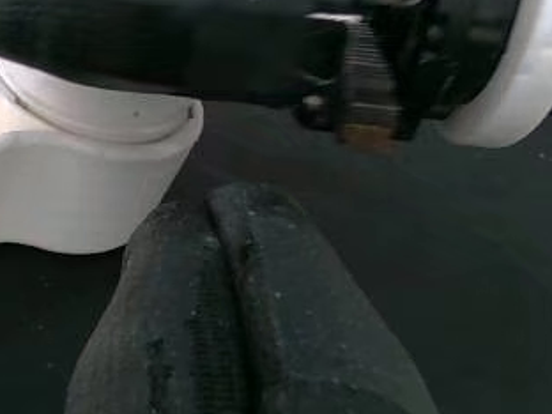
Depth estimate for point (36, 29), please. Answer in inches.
It's about 4.9 in away.

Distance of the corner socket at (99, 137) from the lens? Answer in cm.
The depth is 17.4 cm.

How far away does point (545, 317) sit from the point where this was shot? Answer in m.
0.304 m, roughly.

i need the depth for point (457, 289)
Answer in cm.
Somewhere near 29.0 cm.

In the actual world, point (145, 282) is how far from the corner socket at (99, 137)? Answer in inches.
~4.2 in

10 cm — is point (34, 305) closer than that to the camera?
No.

